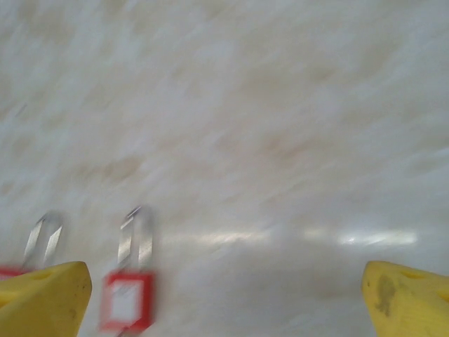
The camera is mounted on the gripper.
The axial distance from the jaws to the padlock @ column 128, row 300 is 10 cm.
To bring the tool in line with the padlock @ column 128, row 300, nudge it left.
